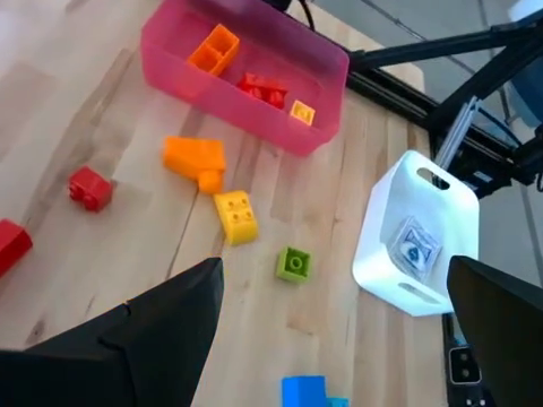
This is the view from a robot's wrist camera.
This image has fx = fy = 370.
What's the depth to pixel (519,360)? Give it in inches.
2.8 inches.
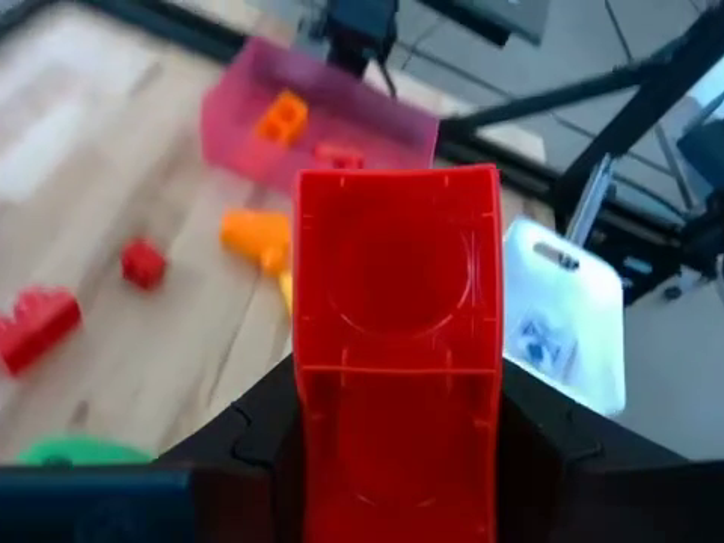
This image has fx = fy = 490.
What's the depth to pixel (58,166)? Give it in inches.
18.0 inches.
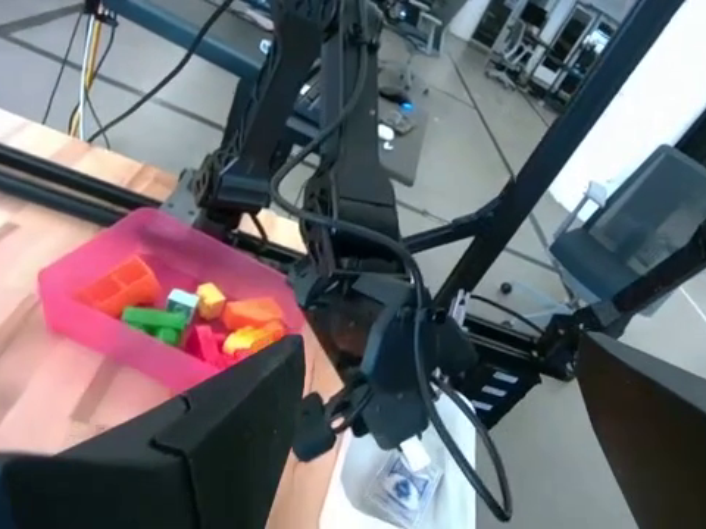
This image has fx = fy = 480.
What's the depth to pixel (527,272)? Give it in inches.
118.7 inches.
